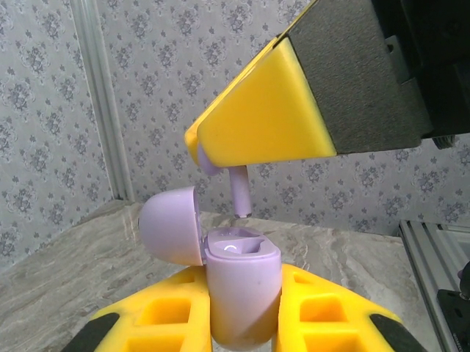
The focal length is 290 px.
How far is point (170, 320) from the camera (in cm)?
7.0
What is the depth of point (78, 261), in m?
0.55
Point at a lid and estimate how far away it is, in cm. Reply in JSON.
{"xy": [170, 231], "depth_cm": 7.1}
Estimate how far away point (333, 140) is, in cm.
8.1
